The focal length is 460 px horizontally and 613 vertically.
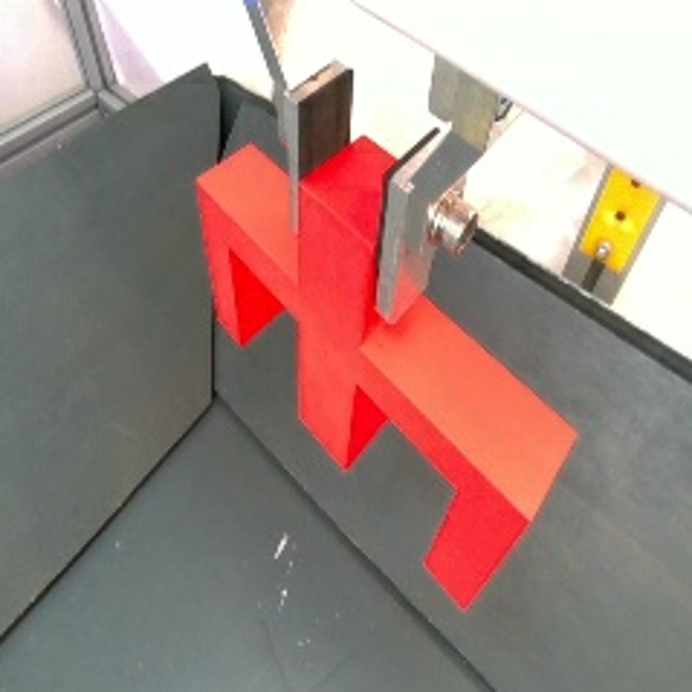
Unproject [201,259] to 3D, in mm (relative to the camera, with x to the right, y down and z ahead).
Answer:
(-136, -61, 421)

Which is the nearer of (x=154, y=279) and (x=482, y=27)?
(x=482, y=27)

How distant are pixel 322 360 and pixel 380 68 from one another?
1.016ft

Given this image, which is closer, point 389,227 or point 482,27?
point 482,27

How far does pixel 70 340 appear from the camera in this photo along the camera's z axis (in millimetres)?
349

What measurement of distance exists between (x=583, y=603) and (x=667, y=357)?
0.129 metres

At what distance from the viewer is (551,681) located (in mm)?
305

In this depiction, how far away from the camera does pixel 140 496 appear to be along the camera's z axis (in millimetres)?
383

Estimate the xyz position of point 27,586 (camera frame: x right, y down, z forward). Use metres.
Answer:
(-0.238, 0.135, 0.327)

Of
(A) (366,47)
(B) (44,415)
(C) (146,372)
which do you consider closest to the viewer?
(B) (44,415)

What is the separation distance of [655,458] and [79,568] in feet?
1.363

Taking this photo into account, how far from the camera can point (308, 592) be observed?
0.353 metres

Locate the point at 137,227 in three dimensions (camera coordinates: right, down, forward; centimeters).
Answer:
(-18.0, -7.7, 38.3)

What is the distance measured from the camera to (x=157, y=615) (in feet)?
1.109

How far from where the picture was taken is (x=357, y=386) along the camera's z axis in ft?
0.554

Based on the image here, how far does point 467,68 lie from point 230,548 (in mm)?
348

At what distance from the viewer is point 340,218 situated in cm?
13.4

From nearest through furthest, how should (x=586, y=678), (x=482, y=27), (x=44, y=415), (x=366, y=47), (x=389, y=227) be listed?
(x=482, y=27)
(x=389, y=227)
(x=586, y=678)
(x=44, y=415)
(x=366, y=47)

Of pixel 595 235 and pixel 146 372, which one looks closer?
pixel 595 235

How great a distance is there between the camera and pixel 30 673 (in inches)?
12.35

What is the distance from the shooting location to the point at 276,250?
0.174 metres

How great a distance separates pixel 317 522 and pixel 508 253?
0.725ft

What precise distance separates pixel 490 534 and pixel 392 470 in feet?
0.694
